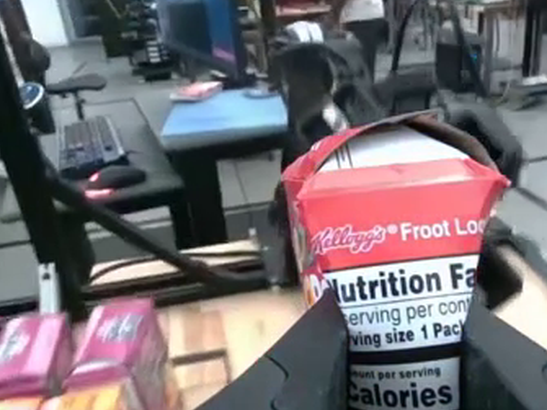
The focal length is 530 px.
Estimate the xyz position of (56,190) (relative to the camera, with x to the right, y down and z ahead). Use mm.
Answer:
(-292, -19, 763)

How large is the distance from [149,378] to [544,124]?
16.027 ft

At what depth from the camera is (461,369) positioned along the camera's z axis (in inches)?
3.20

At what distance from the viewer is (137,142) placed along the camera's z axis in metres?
1.450

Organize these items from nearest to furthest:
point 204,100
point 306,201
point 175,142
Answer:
point 306,201 → point 175,142 → point 204,100

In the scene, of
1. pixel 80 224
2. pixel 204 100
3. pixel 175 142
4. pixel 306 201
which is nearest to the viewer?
pixel 306 201

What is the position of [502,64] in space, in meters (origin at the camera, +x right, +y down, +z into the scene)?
(2.405, -1.478, 5.360)

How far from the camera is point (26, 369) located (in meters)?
0.317

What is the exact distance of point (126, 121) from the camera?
5.458ft

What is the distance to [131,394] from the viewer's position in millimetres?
317

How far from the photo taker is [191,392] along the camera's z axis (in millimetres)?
670

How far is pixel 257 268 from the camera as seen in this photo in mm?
919

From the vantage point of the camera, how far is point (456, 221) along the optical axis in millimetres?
86

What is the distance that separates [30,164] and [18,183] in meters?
0.032

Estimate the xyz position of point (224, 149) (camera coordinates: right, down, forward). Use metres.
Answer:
(-0.105, -0.123, 1.218)

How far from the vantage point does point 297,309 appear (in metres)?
0.803

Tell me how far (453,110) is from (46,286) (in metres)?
0.645

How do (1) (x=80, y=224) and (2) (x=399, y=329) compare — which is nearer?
(2) (x=399, y=329)

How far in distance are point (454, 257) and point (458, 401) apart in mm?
24

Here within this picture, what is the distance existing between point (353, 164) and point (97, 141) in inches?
57.16

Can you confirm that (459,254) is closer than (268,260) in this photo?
Yes

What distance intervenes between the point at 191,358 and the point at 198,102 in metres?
0.891

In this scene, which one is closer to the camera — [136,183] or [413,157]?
[413,157]
